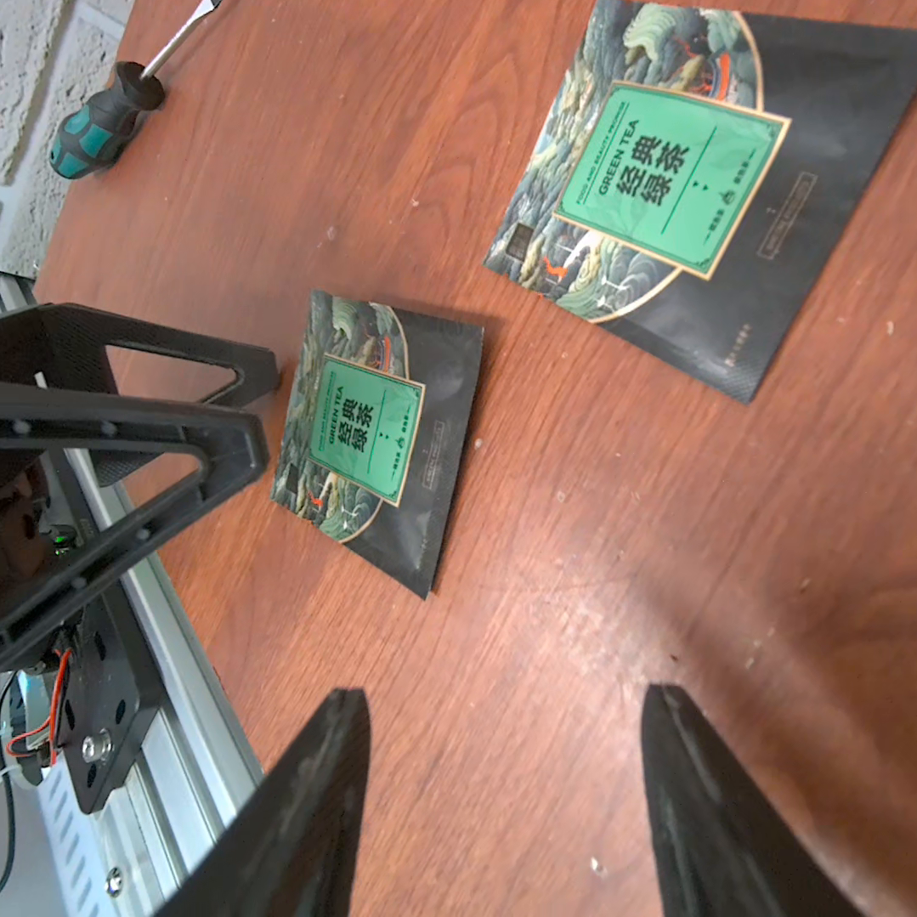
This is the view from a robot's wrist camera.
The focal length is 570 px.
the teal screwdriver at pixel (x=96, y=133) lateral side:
Left.
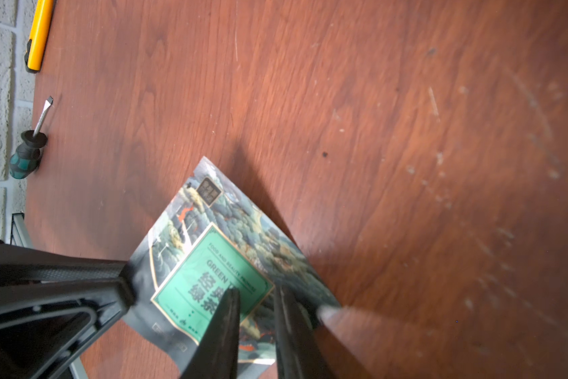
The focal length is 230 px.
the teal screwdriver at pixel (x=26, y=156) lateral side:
Left.
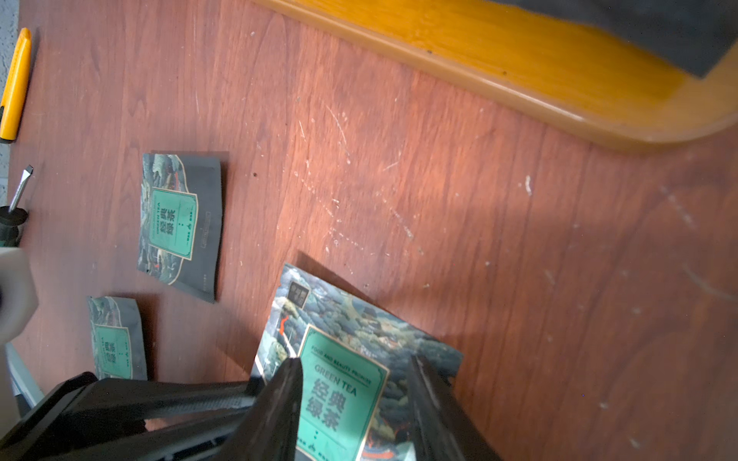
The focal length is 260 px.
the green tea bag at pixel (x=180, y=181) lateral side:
Left.
